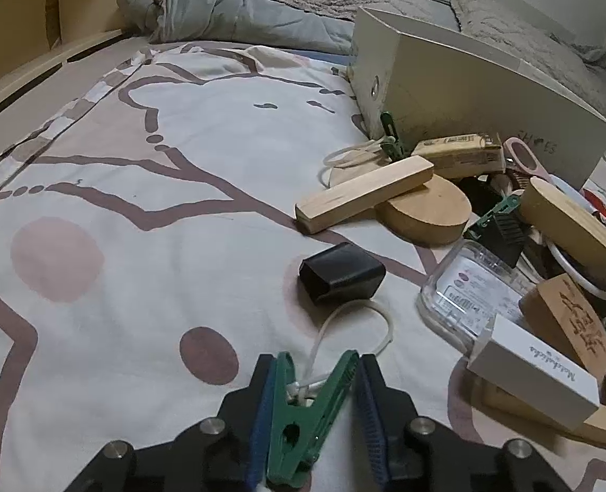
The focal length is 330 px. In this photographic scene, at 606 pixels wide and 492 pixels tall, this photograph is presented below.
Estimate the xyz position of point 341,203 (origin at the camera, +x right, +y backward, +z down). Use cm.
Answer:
(2.1, -18.1, -2.4)

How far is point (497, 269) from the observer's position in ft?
0.58

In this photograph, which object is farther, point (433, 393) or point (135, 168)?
point (135, 168)

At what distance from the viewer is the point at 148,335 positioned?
0.377 feet

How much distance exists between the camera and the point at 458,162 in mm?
224

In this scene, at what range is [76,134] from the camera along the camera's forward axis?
21.3 centimetres

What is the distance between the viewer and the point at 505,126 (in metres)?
0.27

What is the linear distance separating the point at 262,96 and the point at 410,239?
0.830ft

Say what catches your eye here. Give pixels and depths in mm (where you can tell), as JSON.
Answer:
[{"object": "green clip", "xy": [307, 418], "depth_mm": 94}, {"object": "small black box", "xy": [341, 273], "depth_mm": 134}, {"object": "bed sheet", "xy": [106, 185], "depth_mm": 173}, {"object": "tall shoe box", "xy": [477, 95], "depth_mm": 248}, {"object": "white box", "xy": [535, 378], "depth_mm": 96}, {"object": "clear case", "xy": [469, 291]}]

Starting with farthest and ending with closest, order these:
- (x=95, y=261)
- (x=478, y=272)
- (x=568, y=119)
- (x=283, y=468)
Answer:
1. (x=568, y=119)
2. (x=478, y=272)
3. (x=95, y=261)
4. (x=283, y=468)

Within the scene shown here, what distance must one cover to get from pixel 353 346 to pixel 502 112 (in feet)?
0.91

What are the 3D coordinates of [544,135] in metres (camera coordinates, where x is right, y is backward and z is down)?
(0.257, -0.266, -0.129)

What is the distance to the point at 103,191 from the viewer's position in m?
0.17

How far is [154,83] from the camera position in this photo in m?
0.32

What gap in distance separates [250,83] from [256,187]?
249 mm

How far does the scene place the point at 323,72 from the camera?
44.9 cm

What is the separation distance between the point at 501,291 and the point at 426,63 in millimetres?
197

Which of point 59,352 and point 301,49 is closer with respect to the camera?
point 59,352
